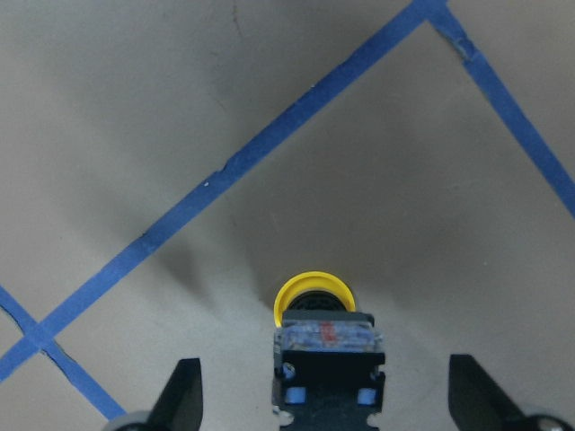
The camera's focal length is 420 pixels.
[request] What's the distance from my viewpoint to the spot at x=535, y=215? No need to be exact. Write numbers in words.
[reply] twenty centimetres
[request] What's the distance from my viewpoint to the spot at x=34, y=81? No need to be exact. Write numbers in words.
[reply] nineteen centimetres
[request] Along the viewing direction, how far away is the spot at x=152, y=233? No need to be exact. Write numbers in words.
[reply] twenty centimetres
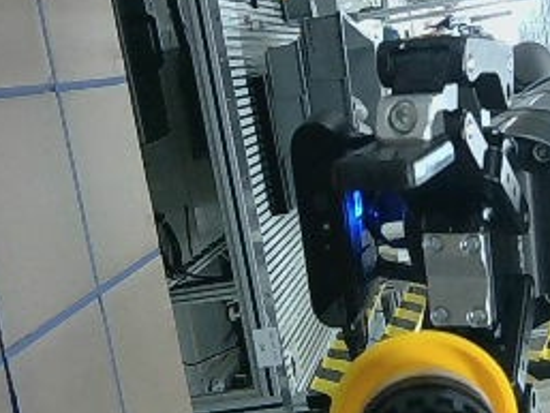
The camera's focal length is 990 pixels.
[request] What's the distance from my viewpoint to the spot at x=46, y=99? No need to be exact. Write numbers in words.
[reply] one hundred twelve centimetres
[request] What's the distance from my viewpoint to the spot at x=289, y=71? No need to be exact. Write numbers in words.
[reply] two hundred seventeen centimetres
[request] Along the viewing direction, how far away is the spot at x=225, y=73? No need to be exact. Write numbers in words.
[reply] one hundred ninety-nine centimetres
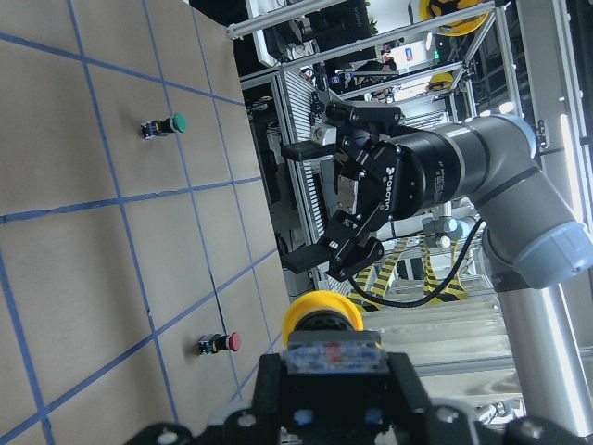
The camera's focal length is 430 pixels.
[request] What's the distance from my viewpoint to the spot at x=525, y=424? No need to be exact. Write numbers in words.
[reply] ten centimetres
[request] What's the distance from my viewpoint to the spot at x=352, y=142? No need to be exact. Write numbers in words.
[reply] thirty-three centimetres
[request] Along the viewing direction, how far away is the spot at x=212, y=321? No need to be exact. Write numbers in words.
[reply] ninety-five centimetres
